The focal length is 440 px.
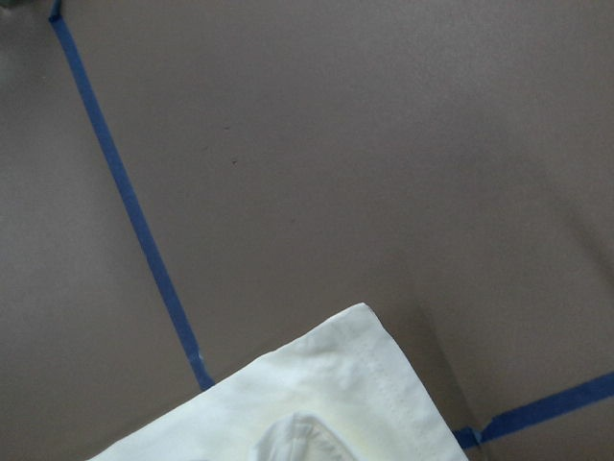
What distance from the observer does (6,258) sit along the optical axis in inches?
12.36

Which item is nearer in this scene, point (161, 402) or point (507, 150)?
point (507, 150)

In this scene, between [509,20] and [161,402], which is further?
[161,402]

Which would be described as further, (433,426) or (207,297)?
(207,297)

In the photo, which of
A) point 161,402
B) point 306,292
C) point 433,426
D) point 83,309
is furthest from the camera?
point 83,309

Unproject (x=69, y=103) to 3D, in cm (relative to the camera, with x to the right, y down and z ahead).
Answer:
(-16.3, -8.6, 30.3)

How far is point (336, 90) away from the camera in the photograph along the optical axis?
24.9 cm

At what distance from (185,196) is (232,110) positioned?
0.060 metres

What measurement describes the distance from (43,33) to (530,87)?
319 mm

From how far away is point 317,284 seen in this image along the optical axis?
24.7 centimetres

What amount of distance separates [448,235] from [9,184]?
0.301 meters

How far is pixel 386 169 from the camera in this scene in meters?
0.239

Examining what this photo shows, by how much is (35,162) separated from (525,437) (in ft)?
1.128

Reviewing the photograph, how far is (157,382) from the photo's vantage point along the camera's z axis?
274mm

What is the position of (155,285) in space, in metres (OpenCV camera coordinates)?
(-0.095, 0.035, 0.278)

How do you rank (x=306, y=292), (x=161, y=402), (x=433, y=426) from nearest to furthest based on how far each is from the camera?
(x=433, y=426) → (x=306, y=292) → (x=161, y=402)

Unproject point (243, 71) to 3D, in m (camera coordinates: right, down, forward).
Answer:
(-0.039, -0.094, 0.266)

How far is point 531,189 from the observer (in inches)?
8.56

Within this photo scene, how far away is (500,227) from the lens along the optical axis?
0.221m

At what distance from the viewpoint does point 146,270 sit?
28.0cm

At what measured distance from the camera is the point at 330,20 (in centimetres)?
25.1

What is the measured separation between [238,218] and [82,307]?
0.412 ft

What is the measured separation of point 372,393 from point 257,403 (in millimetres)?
66
